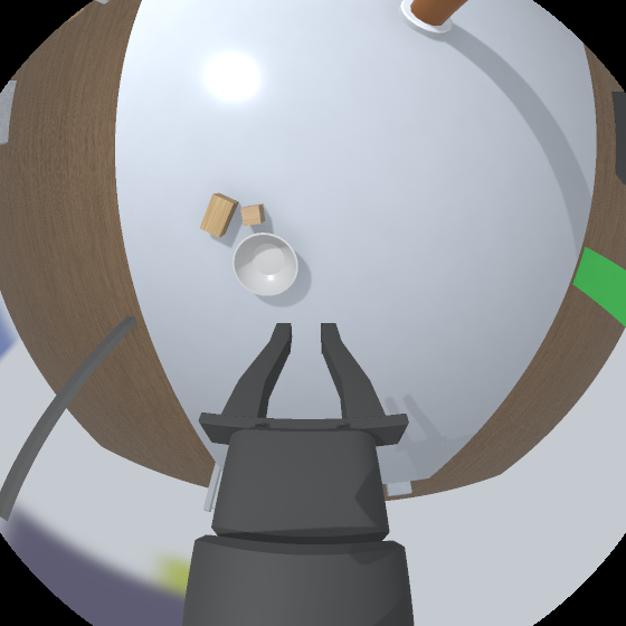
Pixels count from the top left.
Are the gripper and the bowl at x=265, y=264 aligned to within 0.047 metres? Return a boolean.
False

Q: in the gripper's frame, how should the end effector translate to align with the cube at x=253, y=215 (meters)? Number only. Count left and down as positive.
[+0.082, -0.059]

Determine the left-right offset of the block at x=218, y=215 from the fingertips. (in meters) Number only. Positive means left.
+0.138

Gripper needs to go left or right to reach point x=247, y=131?
left

Along the line the hand is pointing, how far ahead of the fingertips does point x=211, y=250 lie (meters)? Number only.
0.236

How far should the end effector advance along its axis to be level with the cube at x=253, y=215 (meters)? Number only.
0.204

